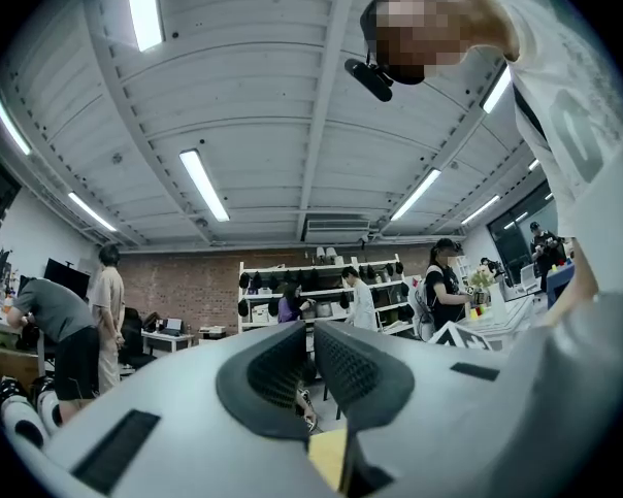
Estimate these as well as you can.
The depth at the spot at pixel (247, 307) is 2.20 m.
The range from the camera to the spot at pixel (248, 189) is 2.19 m.
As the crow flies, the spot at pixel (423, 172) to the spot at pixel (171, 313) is 5.49 m.
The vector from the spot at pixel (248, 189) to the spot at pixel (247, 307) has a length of 1.83 m.
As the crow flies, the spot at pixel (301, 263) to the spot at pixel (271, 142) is 2.38 m.
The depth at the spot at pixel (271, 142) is 1.58 m.
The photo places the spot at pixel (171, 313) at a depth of 2.44 m.
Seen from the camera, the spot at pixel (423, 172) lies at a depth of 2.14 m.
